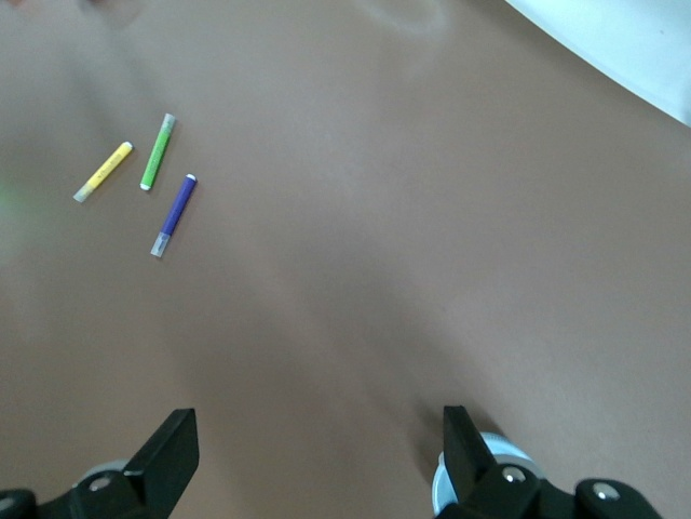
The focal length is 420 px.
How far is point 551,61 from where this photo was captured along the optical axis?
50.6cm

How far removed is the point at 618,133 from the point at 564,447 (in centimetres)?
33.7

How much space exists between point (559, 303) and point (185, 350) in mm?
461

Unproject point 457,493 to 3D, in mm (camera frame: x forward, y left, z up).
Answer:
(140, -37, -78)

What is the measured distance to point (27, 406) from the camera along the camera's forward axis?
619 mm

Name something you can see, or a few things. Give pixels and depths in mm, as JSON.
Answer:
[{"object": "green pen", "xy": [157, 150], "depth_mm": 667}, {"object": "purple pen", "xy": [173, 214], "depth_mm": 617}]

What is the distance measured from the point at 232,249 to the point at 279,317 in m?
0.12

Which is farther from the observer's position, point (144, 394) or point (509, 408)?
point (144, 394)

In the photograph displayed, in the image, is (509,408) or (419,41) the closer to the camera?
(509,408)

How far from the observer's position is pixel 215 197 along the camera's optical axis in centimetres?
61.3

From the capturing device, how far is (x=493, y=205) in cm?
47.9

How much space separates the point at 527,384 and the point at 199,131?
1.920 ft

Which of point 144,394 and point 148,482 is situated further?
point 144,394

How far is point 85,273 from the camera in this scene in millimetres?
656

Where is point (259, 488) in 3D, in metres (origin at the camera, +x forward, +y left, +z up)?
(0.474, 0.101, -0.259)

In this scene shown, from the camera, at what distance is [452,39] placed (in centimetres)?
55.9

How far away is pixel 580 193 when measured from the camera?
45.2 centimetres

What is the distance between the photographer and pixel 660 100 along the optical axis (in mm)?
453
